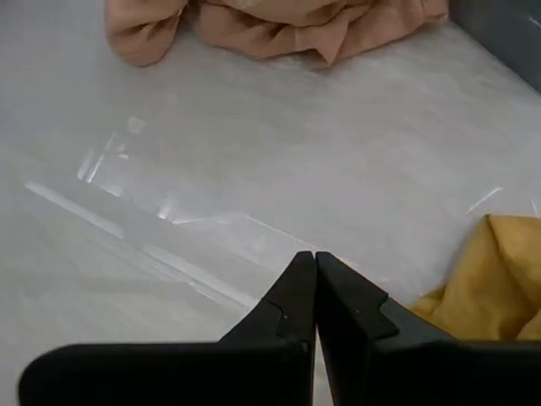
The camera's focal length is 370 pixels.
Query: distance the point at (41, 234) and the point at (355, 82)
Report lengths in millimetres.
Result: 297
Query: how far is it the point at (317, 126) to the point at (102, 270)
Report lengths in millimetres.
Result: 206
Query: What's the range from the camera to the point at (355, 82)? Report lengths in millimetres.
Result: 273
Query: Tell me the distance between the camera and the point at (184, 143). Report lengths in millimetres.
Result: 306
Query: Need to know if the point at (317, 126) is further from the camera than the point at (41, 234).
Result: No
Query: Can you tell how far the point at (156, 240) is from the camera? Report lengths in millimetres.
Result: 291
